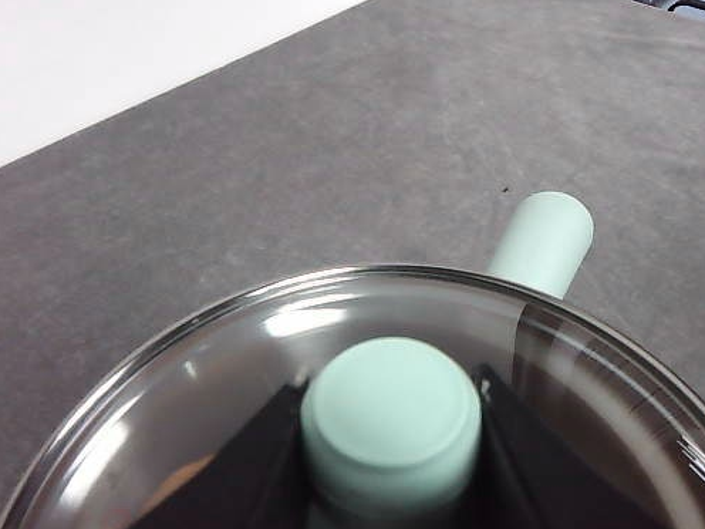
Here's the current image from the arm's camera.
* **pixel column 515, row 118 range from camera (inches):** 20.0
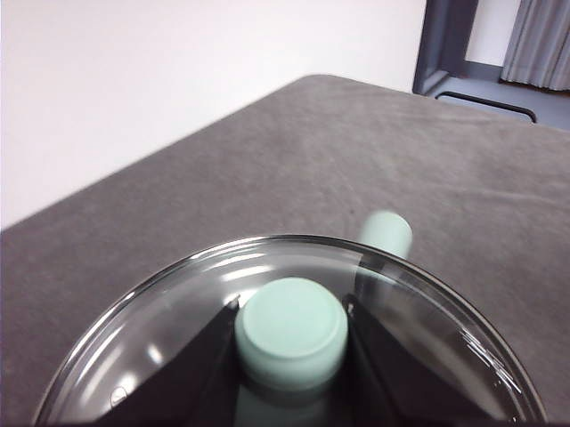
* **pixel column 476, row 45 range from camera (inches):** 118.3
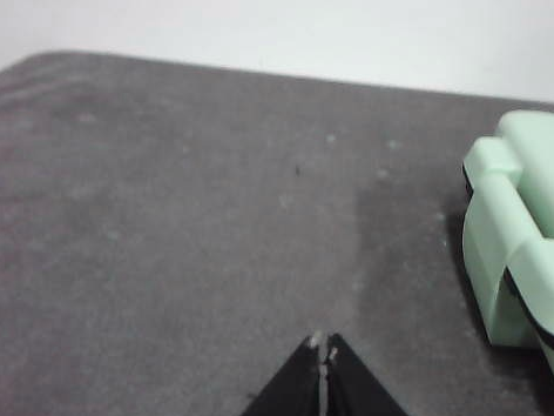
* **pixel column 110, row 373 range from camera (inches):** 10.4
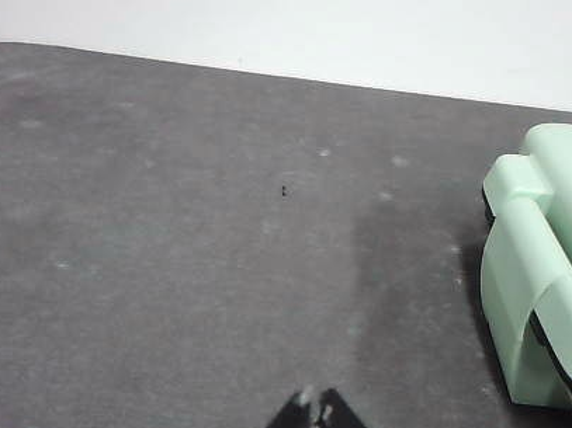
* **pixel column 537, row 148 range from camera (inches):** 13.8
